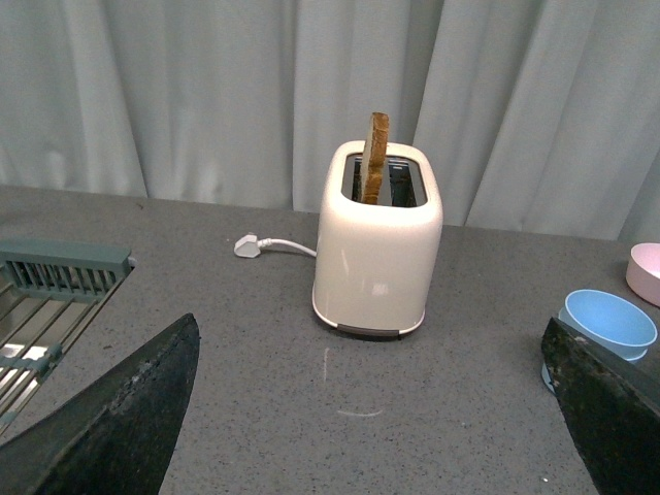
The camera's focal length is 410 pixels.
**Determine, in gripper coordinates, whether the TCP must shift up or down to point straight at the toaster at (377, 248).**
down

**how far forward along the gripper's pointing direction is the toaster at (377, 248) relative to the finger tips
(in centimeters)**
28 cm

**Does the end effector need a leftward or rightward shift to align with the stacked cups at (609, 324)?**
right

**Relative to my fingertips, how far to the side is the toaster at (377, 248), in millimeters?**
38 mm to the right

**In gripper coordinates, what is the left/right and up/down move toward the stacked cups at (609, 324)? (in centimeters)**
29 cm to the right, 21 cm down

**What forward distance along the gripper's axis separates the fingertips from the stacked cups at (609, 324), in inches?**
10 in

